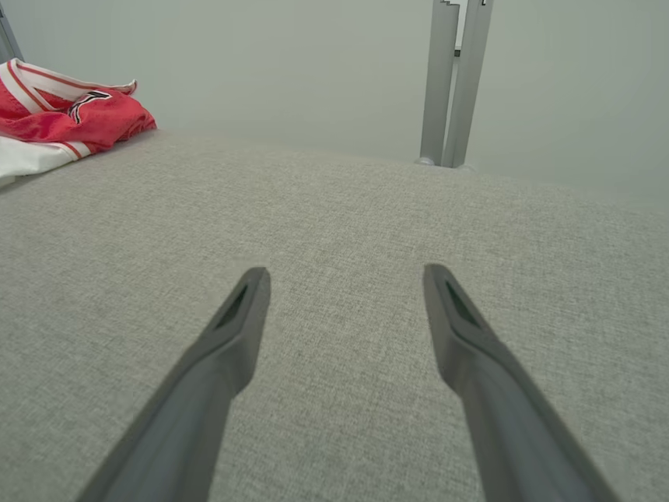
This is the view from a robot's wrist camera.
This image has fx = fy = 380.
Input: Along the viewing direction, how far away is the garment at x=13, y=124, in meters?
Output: 0.333 meters.
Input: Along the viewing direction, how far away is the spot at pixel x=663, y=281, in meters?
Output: 0.203 meters.
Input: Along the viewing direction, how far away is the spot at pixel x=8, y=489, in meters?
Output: 0.133 meters.
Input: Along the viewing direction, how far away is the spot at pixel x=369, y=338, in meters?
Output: 0.176 meters.
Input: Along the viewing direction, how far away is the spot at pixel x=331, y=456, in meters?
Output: 0.137 meters.
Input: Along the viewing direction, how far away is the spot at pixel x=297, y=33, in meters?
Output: 0.627 meters.
